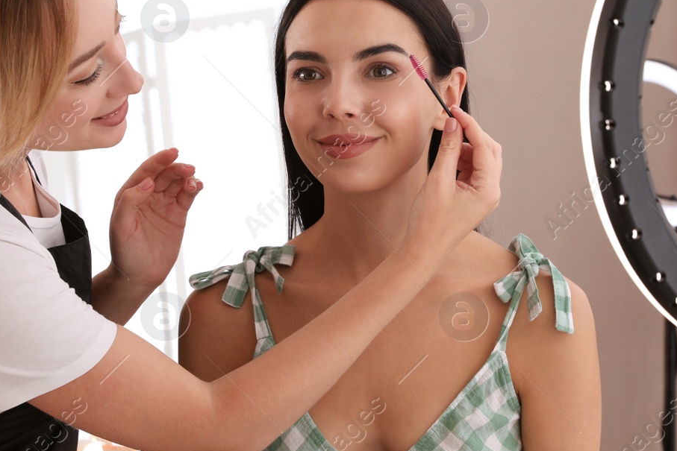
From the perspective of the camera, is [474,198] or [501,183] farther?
[501,183]

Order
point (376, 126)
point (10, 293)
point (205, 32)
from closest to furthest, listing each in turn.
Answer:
point (10, 293) → point (376, 126) → point (205, 32)

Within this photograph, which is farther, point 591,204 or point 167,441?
point 591,204

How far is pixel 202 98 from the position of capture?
6.58ft

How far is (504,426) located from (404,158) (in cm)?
34

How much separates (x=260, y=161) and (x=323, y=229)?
28.9 inches

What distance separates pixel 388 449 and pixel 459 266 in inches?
10.0

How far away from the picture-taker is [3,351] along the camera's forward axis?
0.92 metres

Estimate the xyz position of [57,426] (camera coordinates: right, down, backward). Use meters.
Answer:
(-0.31, 0.22, -1.11)

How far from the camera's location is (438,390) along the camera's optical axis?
48.8 inches

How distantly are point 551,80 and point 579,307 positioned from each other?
1113mm

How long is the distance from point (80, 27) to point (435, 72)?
465 millimetres

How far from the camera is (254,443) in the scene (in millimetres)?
999

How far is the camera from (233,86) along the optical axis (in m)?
2.03

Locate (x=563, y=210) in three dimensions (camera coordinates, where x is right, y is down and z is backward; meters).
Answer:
(0.52, -0.04, -2.34)

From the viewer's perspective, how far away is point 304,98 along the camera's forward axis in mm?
1191

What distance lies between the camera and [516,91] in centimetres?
225

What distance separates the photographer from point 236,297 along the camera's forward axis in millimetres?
1313

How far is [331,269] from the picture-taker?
4.38 feet

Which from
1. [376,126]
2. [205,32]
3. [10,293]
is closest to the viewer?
[10,293]

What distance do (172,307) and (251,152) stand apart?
0.36m

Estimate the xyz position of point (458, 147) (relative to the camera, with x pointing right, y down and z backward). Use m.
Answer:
(0.12, -0.08, -1.00)

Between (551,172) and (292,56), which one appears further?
(551,172)
